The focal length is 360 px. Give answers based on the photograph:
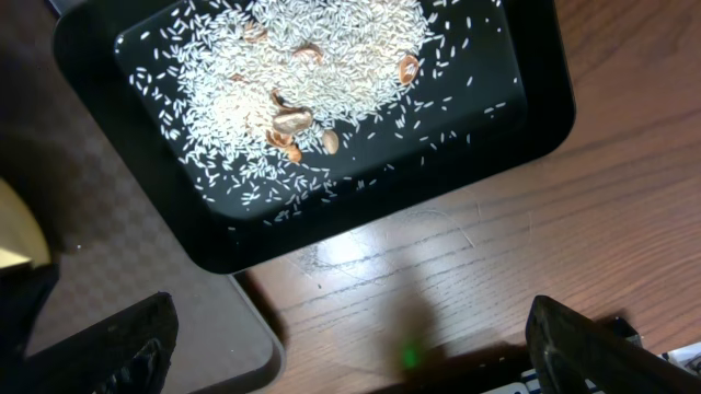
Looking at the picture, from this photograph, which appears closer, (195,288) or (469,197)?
(469,197)

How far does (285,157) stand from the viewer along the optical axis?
0.865 feet

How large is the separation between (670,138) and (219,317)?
0.389 metres

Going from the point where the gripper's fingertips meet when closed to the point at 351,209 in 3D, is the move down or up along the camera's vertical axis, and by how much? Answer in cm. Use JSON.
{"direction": "up", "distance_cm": 2.4}

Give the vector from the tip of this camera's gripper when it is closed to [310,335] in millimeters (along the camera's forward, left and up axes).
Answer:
(239, 34, -97)

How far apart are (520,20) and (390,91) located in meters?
0.090

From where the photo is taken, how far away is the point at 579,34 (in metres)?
0.231

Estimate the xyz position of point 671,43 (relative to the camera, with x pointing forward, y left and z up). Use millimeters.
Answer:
(232, -214, 100)

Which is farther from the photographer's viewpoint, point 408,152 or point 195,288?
point 195,288

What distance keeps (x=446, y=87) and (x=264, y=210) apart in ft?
0.538

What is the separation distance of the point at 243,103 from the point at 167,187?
82 millimetres

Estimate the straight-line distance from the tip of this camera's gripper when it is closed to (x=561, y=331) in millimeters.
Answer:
51

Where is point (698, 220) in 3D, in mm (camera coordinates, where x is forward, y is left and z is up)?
(281, -280, -20)

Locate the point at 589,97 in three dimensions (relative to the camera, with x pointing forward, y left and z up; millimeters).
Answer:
(246, -170, 68)

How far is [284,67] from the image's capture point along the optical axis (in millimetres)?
237

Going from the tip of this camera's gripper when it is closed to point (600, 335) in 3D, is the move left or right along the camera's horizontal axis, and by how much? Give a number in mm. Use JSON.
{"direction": "right", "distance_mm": 51}

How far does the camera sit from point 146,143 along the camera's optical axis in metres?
0.248

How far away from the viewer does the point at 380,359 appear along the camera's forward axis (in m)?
0.344

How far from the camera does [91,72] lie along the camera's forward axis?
0.730ft

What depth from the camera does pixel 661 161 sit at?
0.862 feet

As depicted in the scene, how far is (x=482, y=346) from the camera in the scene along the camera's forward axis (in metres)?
0.335

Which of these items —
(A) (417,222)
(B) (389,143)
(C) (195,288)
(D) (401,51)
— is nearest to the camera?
(D) (401,51)

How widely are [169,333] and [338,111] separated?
0.188 metres

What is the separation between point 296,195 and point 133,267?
0.160m

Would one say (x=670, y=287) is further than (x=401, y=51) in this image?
Yes

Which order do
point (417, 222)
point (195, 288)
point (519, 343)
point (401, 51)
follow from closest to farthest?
point (401, 51) < point (417, 222) < point (195, 288) < point (519, 343)

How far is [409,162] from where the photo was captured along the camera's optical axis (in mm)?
264
